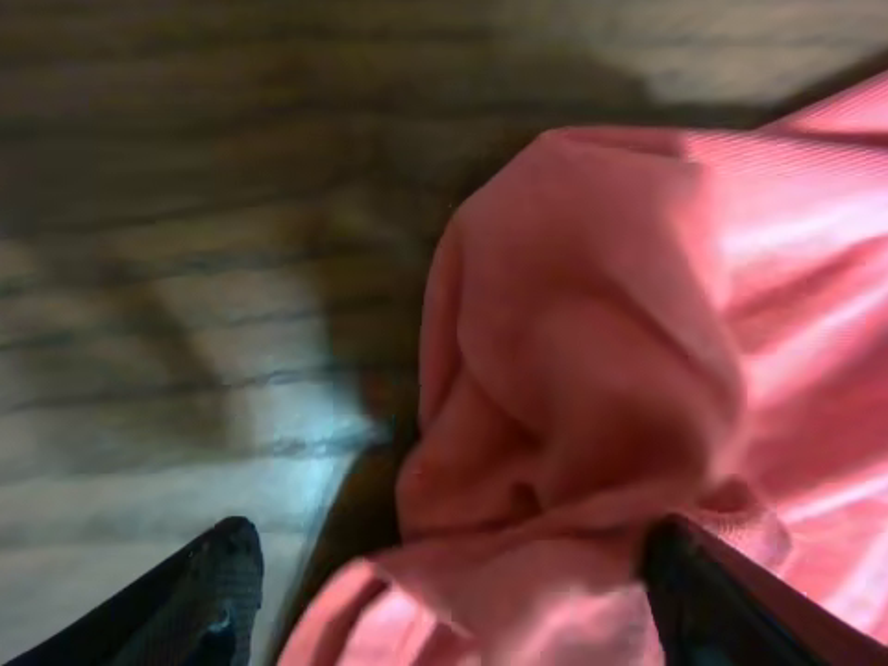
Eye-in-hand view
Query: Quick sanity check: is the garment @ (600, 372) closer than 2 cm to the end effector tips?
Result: No.
